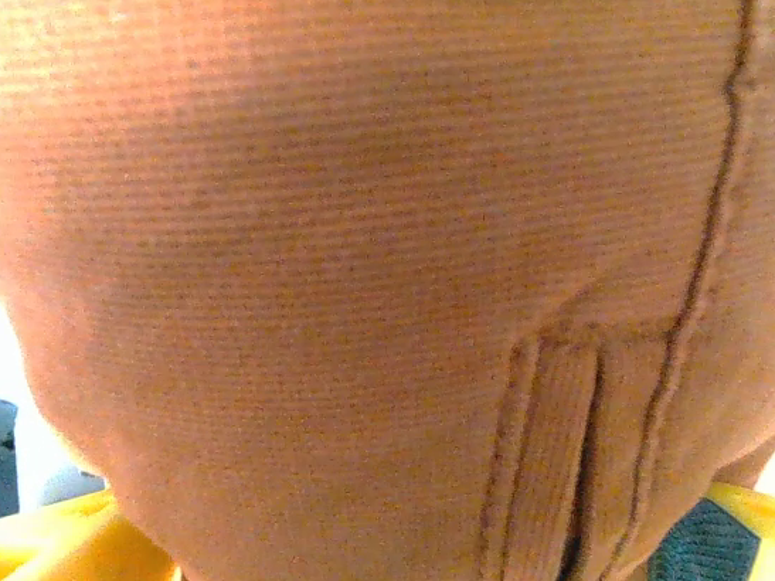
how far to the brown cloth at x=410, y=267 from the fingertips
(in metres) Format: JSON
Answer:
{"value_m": 0.054}
